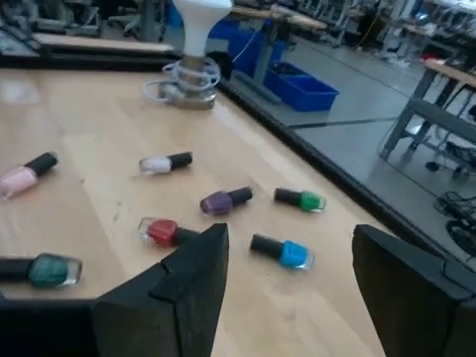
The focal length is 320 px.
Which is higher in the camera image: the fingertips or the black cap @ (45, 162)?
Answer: In the camera image, the black cap @ (45, 162) appears higher than the fingertips.
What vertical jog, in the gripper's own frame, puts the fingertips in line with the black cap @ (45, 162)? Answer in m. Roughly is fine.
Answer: The TCP, moving up or down in the end effector's frame to center on the black cap @ (45, 162), needs to go 0.04 metres down.
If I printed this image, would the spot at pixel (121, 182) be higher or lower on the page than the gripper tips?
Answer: In the image, the spot at pixel (121, 182) appears higher than the gripper tips.
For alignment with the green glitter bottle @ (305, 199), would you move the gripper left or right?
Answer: Pretty sure it's right.
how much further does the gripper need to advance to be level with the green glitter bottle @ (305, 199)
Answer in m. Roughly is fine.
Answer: 0.25 metres more.
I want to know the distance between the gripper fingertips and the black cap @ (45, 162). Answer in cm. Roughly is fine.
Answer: Roughly 30 centimetres.
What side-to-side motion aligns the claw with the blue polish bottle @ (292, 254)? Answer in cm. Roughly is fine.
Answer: Approximately 2 centimetres to the right.
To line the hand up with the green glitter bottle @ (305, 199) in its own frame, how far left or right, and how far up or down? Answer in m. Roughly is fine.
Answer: Move the gripper 0.05 metres to the right and 0.10 metres down.
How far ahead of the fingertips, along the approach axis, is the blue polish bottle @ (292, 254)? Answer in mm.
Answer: 160 millimetres along the approach axis.
